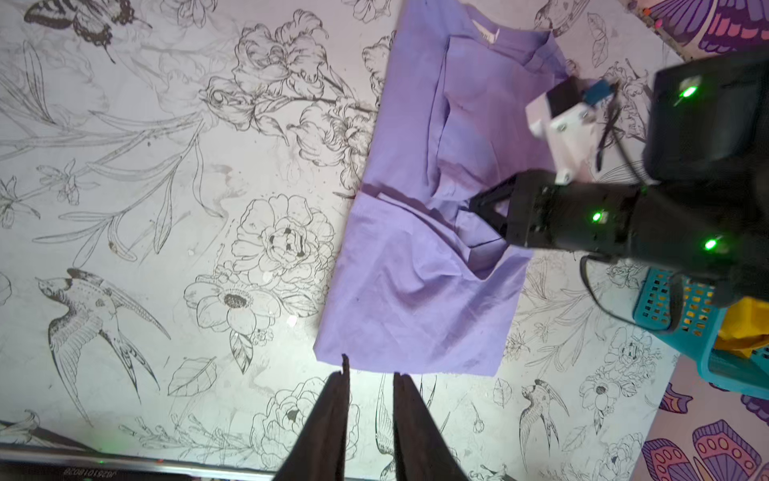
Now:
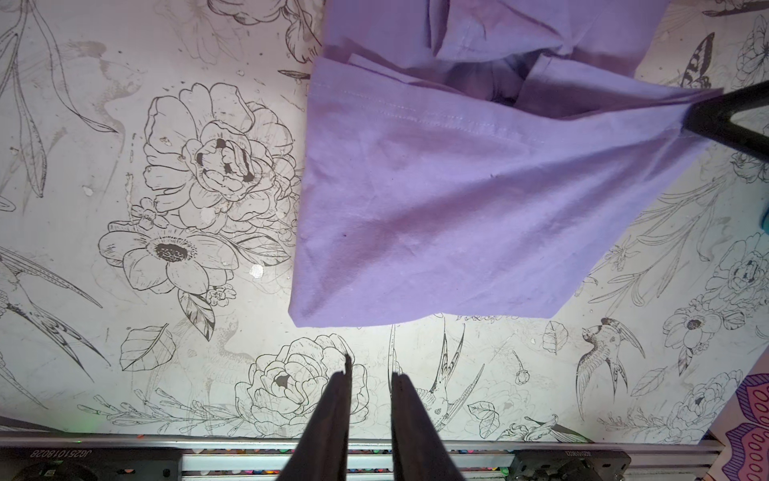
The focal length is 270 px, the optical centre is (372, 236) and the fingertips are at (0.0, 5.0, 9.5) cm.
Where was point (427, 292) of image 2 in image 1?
[407, 350]
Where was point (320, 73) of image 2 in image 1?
[360, 200]
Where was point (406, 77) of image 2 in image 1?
[410, 208]
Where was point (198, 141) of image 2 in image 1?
[274, 228]
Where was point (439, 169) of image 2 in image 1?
[421, 265]
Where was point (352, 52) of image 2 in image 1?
[380, 191]
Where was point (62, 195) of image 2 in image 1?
[172, 253]
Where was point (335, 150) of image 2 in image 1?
[361, 245]
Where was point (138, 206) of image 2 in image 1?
[221, 266]
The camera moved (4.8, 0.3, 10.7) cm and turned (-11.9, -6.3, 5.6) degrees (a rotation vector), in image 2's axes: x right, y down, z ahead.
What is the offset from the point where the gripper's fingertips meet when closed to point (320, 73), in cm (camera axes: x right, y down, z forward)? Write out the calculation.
Same point in image 1: (360, 200)
Lens distortion: small, but non-square pixels can throw off triangulation
Depth by eye: about 18.2 cm
Right of the camera: about -3.5 cm
Down from the camera: about -10.2 cm
Offset = (right, down, depth) - fingertips = (-3.5, -10.2, 18.2) - (0.0, 5.0, 9.5) = (-3.5, -15.2, 8.7) cm
Is that point where the fingertips would close? no
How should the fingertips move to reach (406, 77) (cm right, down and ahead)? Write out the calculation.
Same point in image 1: (410, 208)
Lens distortion: small, but non-square pixels can throw off triangulation
Depth by eye: about 18.3 cm
Right of the camera: about 2.3 cm
Down from the camera: about -10.0 cm
Offset = (right, down, depth) - fingertips = (2.3, -10.0, 18.3) - (0.0, 5.0, 9.5) = (2.3, -15.0, 8.8) cm
Is that point where the fingertips would close? no
